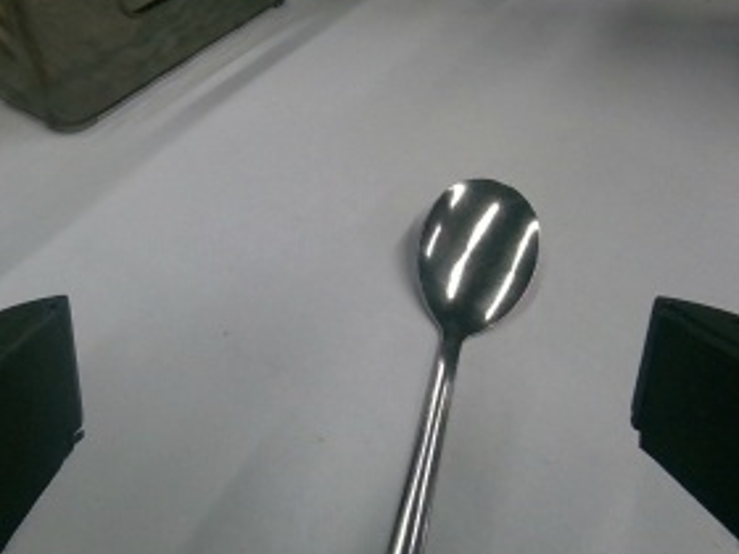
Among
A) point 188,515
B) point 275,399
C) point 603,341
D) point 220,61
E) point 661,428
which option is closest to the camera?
point 661,428

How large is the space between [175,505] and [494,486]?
0.250ft

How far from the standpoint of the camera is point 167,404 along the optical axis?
0.462 feet

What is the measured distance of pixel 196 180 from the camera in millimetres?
195

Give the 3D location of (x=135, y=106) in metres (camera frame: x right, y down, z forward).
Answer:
(-0.092, -0.067, 0.215)

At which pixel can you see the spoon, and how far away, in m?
[473, 257], 0.180 m

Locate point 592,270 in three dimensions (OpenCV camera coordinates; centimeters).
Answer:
(7.3, -0.2, 20.1)

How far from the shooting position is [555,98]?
10.64 inches

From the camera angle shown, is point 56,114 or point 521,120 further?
point 521,120

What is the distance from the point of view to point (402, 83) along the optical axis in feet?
0.85

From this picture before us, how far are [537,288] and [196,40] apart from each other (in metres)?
0.17

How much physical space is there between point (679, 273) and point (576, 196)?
0.144ft

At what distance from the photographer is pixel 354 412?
15.0cm

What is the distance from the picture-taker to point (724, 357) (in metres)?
0.08

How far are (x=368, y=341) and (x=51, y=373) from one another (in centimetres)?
10.4

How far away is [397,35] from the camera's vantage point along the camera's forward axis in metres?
0.29

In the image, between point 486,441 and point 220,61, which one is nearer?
point 486,441

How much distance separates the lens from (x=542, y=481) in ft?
0.48
